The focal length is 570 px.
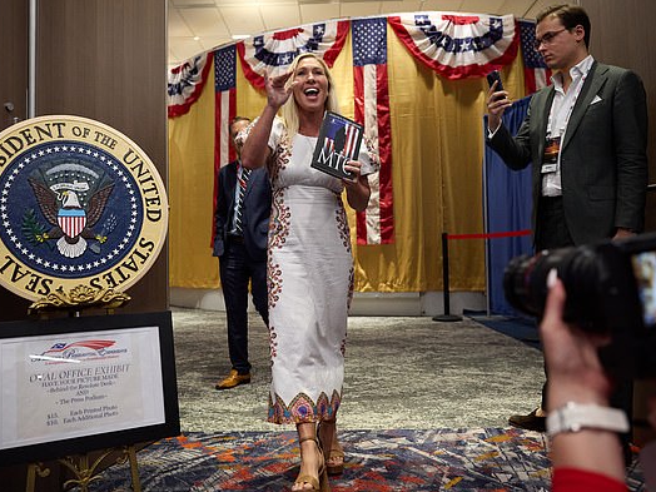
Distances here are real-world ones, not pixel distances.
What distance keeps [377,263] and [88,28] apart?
4389 millimetres

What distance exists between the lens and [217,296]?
700 cm

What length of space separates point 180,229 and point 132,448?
5953 millimetres

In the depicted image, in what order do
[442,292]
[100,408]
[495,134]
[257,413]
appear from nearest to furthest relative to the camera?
[100,408]
[495,134]
[257,413]
[442,292]

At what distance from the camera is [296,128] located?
1782mm

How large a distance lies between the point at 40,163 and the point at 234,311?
65.0 inches

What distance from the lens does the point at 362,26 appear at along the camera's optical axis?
5.95 metres

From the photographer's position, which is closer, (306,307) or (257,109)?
(306,307)

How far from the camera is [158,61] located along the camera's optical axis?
2.16 meters

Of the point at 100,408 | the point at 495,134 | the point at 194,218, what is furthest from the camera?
the point at 194,218

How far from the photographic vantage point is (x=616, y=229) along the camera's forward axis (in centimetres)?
175

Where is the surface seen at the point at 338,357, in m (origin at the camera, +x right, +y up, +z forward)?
(0.03, -0.34, 1.75)

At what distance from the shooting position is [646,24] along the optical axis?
185 cm

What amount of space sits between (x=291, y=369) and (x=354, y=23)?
511 cm

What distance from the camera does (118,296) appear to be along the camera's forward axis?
4.68 ft

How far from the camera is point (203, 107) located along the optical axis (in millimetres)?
6927

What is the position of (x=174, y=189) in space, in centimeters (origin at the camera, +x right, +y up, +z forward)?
(-195, 72, 726)

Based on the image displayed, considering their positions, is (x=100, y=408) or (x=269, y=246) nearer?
(x=100, y=408)

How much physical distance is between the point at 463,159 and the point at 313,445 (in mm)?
4868

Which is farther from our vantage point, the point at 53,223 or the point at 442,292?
the point at 442,292

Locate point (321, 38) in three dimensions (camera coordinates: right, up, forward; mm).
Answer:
(-74, 2196, 6035)

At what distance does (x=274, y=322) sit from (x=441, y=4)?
575 centimetres

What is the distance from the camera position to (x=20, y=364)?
128 centimetres
